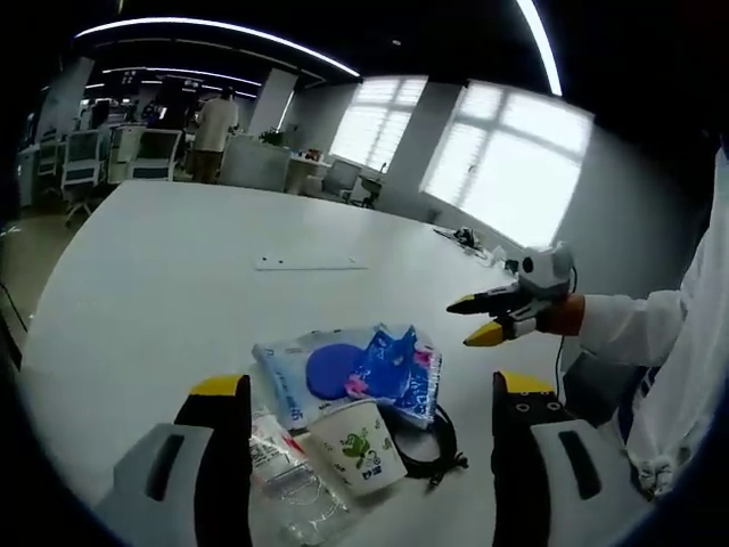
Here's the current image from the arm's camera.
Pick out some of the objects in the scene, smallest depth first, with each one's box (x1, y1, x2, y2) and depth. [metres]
- white paper cup: [309, 399, 407, 496], 0.162 m
- black coiled cable: [387, 405, 468, 488], 0.242 m
- wet wipes package: [253, 324, 442, 430], 0.258 m
- blue plastic wrapper: [345, 326, 442, 428], 0.265 m
- green potted plant: [259, 128, 285, 147], 2.941 m
- office chair: [350, 177, 382, 210], 3.017 m
- office chair: [302, 160, 361, 203], 3.019 m

